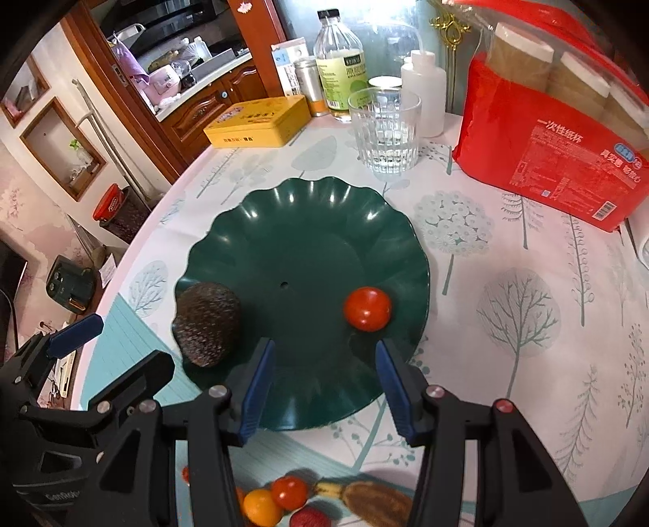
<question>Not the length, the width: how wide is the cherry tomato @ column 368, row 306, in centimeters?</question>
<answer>3.5</answer>
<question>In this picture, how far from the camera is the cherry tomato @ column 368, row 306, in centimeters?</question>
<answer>17.4</answer>
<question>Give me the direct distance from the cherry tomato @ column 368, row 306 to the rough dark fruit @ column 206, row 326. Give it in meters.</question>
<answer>0.121</answer>
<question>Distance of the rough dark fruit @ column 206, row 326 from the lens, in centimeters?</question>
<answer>16.8</answer>
